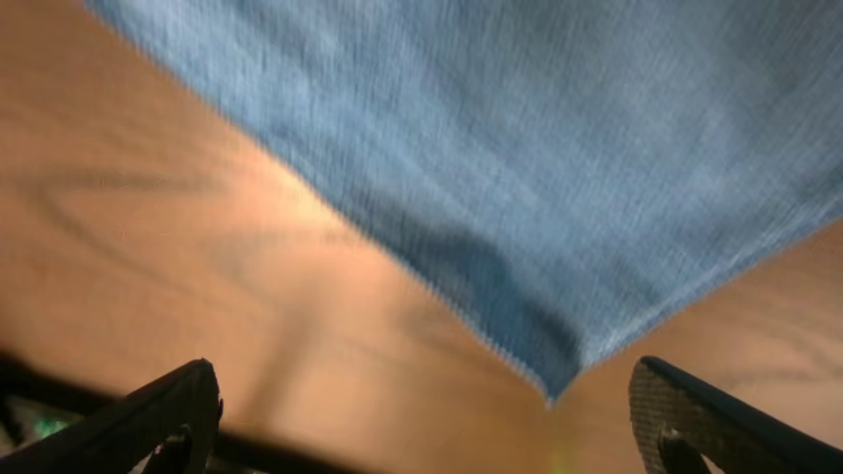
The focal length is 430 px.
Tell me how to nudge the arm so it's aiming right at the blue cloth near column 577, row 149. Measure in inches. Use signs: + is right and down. [2.2, -1.5]
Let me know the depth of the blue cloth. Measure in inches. 5.8
